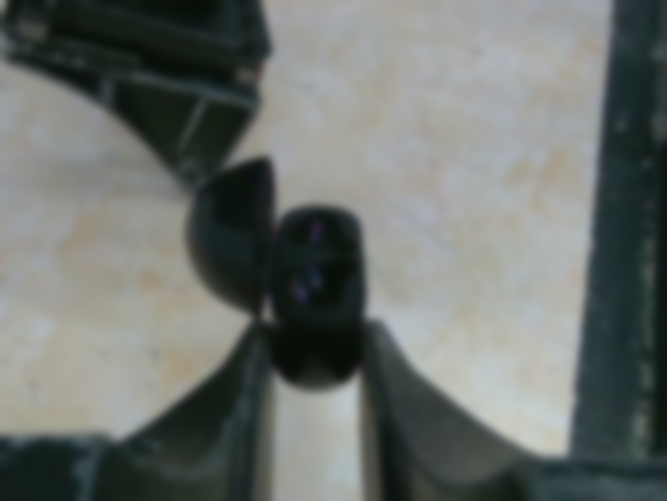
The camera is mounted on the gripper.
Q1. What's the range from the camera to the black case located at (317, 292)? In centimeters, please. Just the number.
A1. 12.5

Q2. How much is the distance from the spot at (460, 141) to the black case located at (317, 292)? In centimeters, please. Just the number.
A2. 25.6

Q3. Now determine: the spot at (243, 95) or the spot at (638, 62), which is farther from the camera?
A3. spot at (638, 62)

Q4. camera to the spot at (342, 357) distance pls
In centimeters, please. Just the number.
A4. 12.3

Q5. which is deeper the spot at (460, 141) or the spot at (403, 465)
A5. spot at (460, 141)

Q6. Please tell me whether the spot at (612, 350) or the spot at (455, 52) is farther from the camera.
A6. spot at (455, 52)

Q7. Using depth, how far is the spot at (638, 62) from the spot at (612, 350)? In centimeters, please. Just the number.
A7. 23.2

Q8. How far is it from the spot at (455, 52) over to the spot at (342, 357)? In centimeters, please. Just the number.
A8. 33.0

